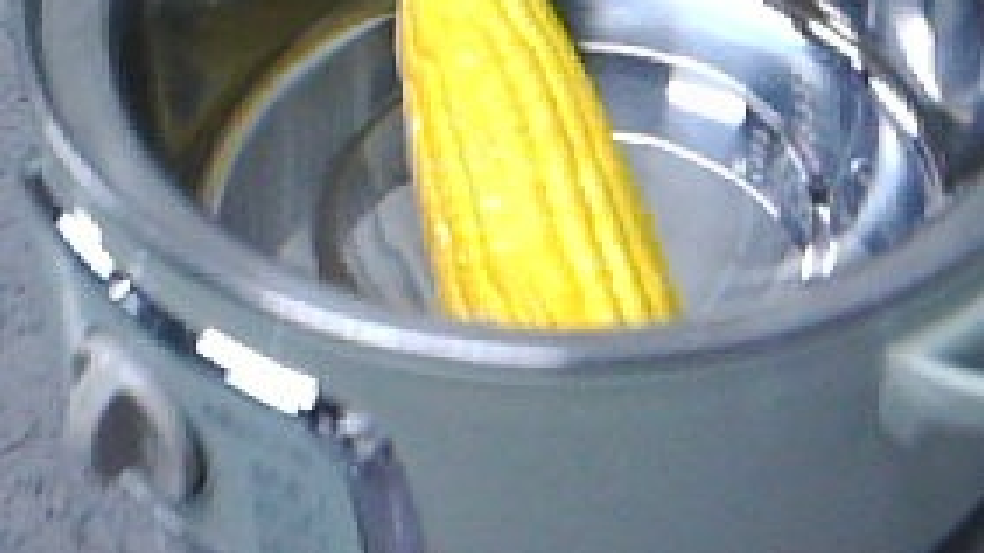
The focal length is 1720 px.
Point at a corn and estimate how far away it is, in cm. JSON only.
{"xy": [537, 218], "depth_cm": 37.5}
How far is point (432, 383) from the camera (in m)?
0.302
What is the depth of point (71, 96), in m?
0.347
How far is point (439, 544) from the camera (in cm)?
33.5
